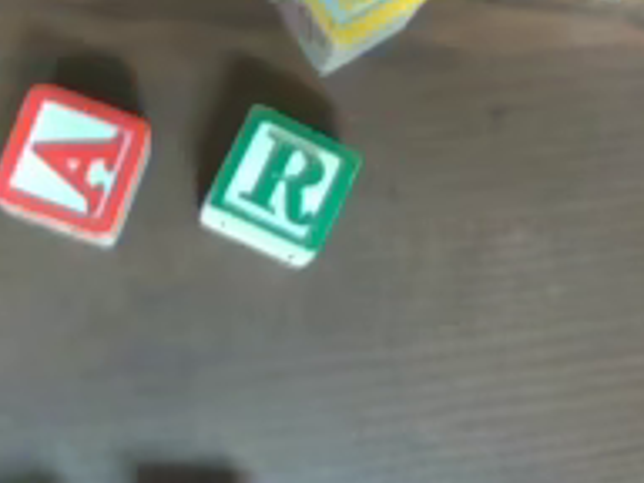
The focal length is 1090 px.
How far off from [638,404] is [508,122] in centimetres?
8.7

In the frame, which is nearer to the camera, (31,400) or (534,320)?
(31,400)

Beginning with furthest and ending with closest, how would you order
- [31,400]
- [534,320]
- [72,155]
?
1. [534,320]
2. [31,400]
3. [72,155]

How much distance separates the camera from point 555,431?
0.984ft

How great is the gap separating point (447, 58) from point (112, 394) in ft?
0.42

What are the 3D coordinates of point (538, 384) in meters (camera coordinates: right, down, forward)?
(0.060, 0.039, 0.300)

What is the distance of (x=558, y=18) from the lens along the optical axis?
1.020 ft

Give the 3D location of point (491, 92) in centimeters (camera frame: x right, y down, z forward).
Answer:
(4.8, -4.2, 30.6)

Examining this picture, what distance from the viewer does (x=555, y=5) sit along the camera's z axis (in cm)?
31.1

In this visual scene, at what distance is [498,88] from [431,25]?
0.03 m

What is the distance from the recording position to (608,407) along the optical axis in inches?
11.92

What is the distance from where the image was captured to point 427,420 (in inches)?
11.62

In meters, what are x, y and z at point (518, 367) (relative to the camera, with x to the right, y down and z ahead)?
(0.054, 0.034, 0.300)

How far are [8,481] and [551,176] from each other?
0.17m

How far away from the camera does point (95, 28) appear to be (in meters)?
0.29

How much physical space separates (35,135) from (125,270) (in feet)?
0.15

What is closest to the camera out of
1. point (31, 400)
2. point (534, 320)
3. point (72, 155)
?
point (72, 155)

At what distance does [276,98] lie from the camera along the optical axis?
0.30m

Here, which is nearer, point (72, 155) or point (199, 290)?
point (72, 155)

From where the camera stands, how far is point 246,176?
0.26m

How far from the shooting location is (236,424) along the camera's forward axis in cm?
28.8

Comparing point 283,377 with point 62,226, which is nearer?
point 62,226

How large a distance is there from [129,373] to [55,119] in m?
0.07
